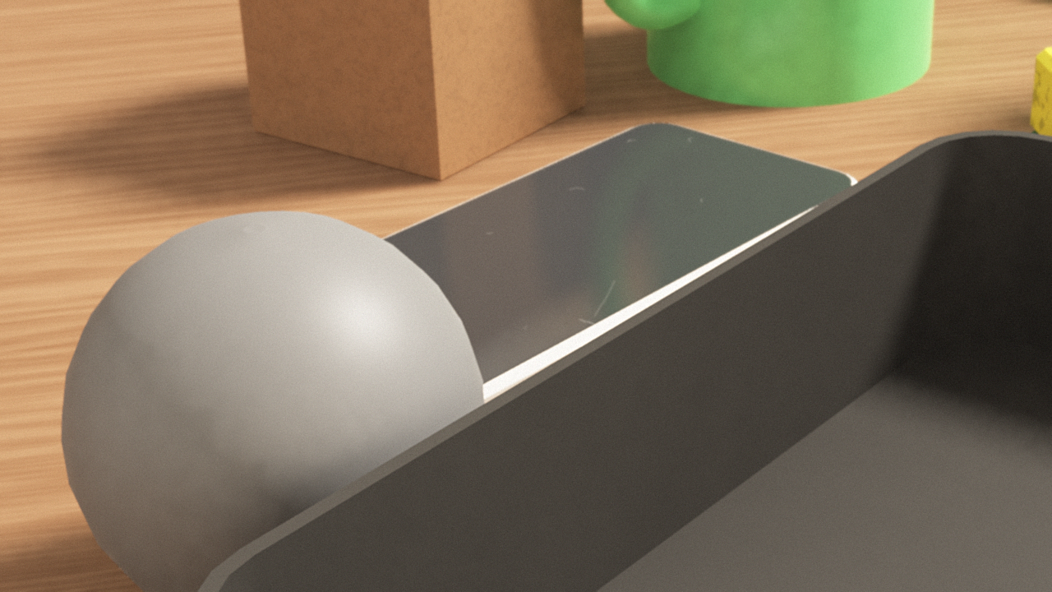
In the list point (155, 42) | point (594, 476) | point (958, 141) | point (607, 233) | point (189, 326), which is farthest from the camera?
point (155, 42)

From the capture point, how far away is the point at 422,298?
283 millimetres

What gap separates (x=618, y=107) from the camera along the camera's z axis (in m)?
0.51

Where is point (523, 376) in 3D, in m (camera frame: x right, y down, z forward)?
(0.000, 0.016, 0.361)

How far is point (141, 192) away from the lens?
46.9 cm

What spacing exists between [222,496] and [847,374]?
135 mm

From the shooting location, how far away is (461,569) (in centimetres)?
27.3

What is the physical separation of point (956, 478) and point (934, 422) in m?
0.02

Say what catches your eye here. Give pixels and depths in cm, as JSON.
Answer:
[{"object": "ball", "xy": [251, 386], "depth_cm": 26.3}]

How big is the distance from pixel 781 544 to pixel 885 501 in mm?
23

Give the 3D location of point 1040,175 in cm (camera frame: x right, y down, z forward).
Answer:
(9.9, -2.3, 35.5)

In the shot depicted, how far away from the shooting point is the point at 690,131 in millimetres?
469

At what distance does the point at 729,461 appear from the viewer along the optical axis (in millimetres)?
324

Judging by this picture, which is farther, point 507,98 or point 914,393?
point 507,98

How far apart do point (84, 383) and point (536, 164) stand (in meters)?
0.21

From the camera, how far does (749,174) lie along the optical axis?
442mm

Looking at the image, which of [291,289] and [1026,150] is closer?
[291,289]

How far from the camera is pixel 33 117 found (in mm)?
522
